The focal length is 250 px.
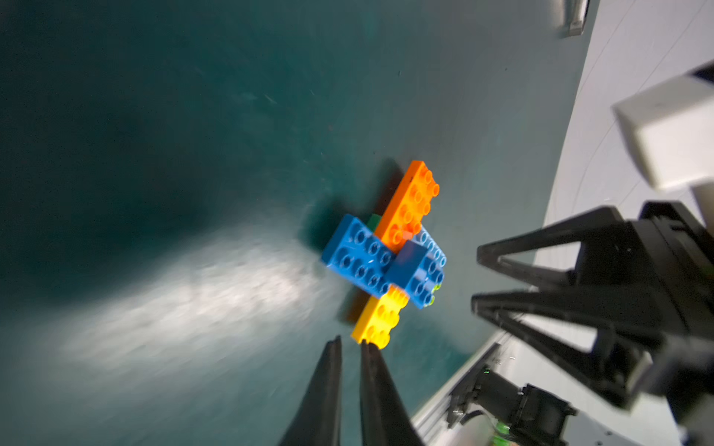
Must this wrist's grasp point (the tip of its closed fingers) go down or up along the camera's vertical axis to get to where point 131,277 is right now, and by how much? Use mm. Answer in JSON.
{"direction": "up", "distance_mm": 29}

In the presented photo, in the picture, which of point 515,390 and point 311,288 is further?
point 515,390

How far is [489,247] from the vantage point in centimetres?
18.7

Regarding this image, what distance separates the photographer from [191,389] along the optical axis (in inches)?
4.91

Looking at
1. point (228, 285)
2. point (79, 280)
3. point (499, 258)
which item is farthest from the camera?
point (499, 258)

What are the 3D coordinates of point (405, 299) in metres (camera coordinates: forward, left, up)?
(0.197, -0.040, -0.060)

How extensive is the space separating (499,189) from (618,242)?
202 millimetres

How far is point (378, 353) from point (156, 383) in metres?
0.106

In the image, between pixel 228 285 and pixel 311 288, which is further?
pixel 311 288

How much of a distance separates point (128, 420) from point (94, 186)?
0.097 metres

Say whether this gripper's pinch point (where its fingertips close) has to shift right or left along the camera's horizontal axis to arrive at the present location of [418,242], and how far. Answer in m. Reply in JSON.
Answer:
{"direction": "right", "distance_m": 0.048}

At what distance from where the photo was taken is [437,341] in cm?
31.6

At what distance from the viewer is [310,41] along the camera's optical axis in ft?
0.410

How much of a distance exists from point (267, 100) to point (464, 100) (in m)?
0.192

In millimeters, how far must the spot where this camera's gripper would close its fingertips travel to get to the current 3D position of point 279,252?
69

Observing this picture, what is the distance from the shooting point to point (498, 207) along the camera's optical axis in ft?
1.168

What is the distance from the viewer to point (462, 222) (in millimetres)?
285

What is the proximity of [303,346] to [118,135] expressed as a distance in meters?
0.142

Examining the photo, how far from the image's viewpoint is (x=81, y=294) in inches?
3.55

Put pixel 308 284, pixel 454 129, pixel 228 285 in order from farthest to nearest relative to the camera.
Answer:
pixel 454 129 > pixel 308 284 > pixel 228 285

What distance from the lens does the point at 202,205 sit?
0.359 ft

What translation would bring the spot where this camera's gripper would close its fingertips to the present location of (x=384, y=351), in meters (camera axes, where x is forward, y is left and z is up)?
(0.142, -0.028, -0.068)

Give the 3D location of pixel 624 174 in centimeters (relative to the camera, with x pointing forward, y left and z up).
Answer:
(55.0, -59.6, 9.0)

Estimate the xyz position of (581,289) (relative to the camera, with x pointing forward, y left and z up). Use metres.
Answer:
(0.141, -0.129, -0.038)

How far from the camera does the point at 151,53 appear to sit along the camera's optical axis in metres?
0.088

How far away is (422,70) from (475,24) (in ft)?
0.287

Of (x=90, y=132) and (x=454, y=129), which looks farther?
(x=454, y=129)
